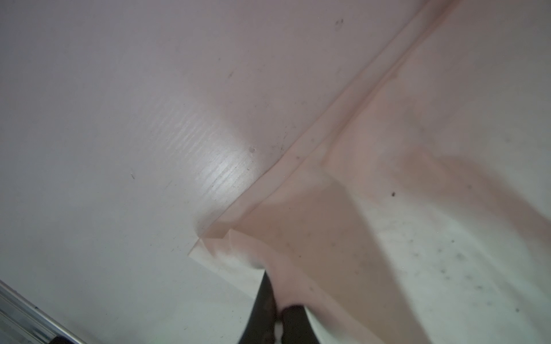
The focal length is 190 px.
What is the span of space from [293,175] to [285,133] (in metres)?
0.02

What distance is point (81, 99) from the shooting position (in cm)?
11.3

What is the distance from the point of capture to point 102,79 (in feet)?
0.35

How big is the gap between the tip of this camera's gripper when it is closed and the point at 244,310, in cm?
8.2

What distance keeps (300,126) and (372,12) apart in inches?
2.10

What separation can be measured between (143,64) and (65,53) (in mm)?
47

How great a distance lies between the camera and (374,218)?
11.1 centimetres

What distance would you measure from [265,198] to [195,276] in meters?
0.09

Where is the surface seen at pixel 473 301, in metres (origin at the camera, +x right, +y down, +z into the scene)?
(0.120, 0.076, 0.117)

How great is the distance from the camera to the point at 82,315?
185mm

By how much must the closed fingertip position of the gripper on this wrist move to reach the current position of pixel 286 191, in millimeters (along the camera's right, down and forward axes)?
(6, -39, 19)

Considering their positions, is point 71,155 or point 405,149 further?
point 71,155

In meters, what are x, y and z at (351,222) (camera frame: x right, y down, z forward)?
(0.044, 0.030, 0.114)

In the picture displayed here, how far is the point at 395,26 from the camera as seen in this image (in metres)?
0.08

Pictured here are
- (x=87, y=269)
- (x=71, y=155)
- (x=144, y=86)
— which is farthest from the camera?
(x=87, y=269)

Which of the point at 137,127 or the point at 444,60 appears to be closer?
the point at 444,60

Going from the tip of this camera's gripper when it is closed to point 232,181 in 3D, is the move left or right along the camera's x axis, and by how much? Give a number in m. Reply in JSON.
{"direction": "left", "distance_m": 0.026}

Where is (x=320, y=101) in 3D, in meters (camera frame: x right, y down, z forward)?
(0.021, -0.031, 0.095)

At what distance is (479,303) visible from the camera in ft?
0.39

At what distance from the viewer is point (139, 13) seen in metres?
0.09

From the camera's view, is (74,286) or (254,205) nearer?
(254,205)

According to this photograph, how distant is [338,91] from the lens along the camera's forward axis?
9.3cm

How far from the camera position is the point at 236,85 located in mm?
98

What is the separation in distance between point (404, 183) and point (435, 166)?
16 millimetres

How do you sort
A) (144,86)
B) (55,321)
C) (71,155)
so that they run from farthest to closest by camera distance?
(55,321) > (71,155) > (144,86)

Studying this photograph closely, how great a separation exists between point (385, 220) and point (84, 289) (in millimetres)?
252

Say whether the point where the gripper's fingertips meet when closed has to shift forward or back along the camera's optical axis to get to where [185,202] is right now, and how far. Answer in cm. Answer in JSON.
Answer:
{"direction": "forward", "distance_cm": 3.2}
